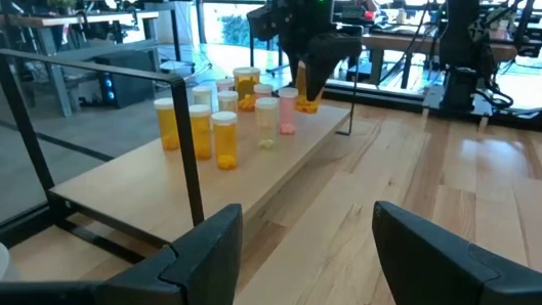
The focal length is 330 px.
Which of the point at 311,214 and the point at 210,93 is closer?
the point at 311,214

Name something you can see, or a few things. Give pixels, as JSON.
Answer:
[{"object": "orange bottles", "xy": [197, 129]}]

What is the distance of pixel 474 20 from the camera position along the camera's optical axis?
0.572 metres

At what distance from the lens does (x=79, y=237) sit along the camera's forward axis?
33.9 centimetres

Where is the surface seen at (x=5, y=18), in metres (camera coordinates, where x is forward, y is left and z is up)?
(3.129, 2.470, 1.244)

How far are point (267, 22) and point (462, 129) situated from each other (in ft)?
1.395

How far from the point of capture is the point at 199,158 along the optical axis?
0.396 meters

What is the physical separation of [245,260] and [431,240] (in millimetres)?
259

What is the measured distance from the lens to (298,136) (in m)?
0.462

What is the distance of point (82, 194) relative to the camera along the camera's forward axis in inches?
13.02

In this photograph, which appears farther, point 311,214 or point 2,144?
point 2,144

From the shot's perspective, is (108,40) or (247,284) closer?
(247,284)

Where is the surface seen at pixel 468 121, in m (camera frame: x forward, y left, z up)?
(0.644, -0.389, 0.061)

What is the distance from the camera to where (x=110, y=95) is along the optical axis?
11.416ft

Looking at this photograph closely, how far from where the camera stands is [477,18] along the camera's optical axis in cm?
57.1

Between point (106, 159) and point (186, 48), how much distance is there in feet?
7.399

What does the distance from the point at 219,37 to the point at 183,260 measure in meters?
4.347

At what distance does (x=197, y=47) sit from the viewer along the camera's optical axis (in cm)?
420.3
